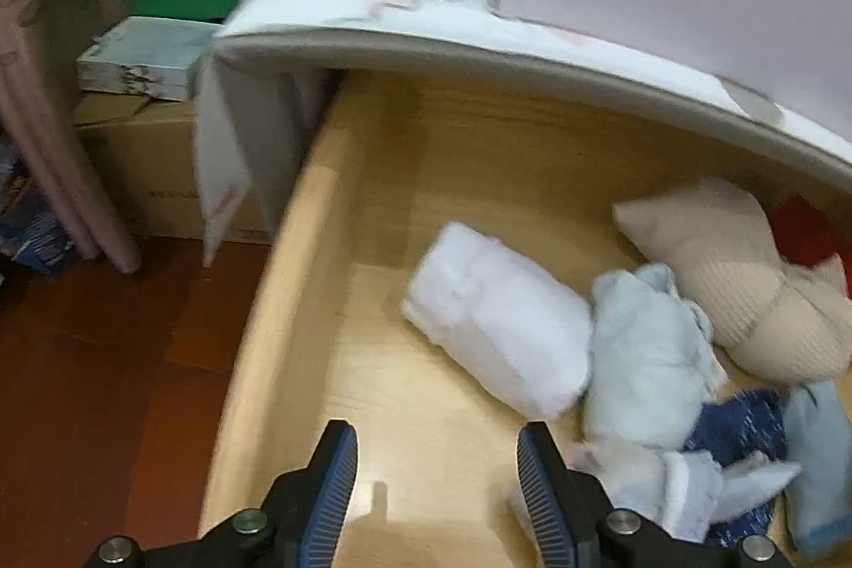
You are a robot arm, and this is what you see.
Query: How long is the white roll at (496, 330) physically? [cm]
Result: about 9.1 cm
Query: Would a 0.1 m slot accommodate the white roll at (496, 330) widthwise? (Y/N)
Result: Y
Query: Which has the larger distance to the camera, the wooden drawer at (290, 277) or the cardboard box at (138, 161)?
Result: the cardboard box
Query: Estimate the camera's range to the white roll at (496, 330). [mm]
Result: about 198 mm
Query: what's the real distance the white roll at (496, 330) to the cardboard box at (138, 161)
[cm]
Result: about 50.5 cm
